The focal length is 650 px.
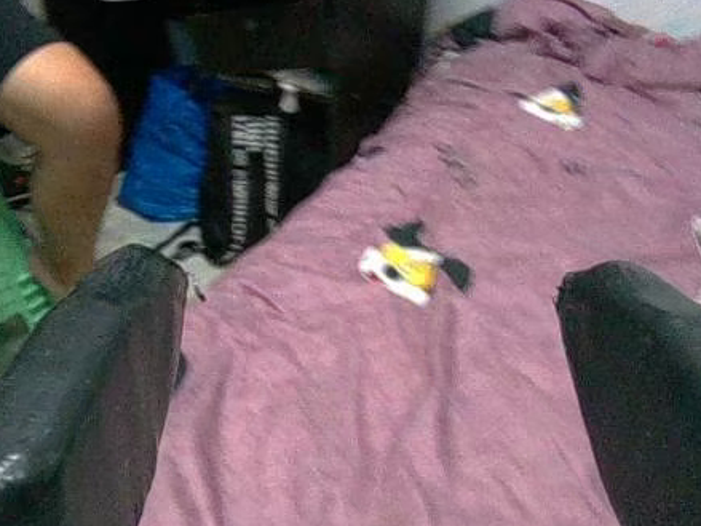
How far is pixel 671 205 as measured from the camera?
0.774 meters

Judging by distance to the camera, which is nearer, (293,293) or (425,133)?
(293,293)

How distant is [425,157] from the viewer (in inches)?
33.50

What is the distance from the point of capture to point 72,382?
0.205 ft

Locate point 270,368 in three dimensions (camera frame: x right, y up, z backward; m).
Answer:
(-0.067, -0.089, -0.546)

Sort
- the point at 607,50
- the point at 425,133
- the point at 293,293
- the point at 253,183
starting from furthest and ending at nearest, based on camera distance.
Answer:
the point at 253,183
the point at 607,50
the point at 425,133
the point at 293,293

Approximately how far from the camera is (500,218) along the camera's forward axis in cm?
74.9

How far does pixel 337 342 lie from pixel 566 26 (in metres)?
0.823

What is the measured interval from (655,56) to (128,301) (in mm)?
1164

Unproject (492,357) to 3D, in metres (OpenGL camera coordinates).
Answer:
(0.121, -0.080, -0.560)

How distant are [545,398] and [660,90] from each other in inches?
28.07

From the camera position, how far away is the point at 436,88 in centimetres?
104.3

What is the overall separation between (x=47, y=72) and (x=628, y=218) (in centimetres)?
70.2

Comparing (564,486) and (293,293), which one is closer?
(564,486)

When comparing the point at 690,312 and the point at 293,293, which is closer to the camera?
the point at 690,312

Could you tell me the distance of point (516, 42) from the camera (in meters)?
1.139

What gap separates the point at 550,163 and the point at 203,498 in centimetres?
62.0

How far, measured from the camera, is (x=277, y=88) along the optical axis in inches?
44.66

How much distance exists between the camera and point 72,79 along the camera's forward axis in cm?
76.2

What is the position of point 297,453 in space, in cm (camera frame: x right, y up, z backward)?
(-3.8, -13.7, -47.0)

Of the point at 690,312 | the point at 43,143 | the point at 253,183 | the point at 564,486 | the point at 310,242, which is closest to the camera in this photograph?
the point at 690,312

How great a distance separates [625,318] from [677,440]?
1.7 centimetres

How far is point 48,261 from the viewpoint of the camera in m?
1.009
